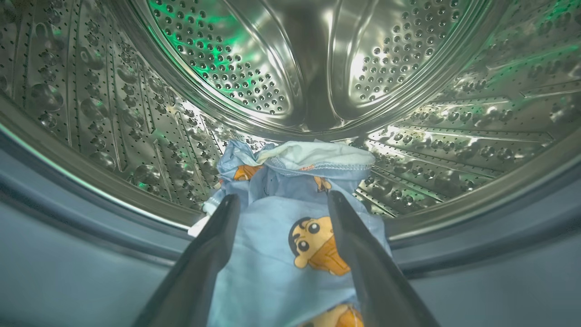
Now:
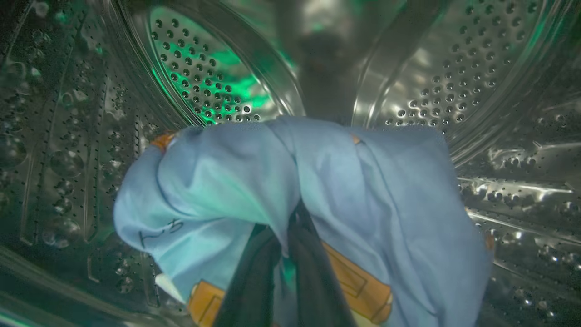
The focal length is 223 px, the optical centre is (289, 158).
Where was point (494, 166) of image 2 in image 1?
[453, 91]
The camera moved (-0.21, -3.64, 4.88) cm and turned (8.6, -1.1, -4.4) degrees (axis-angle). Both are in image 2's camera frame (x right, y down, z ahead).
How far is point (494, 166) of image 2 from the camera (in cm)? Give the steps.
Match in image 1: (453, 91)
Lens distortion: too large to triangulate
Depth by eye ≈ 23.4 cm
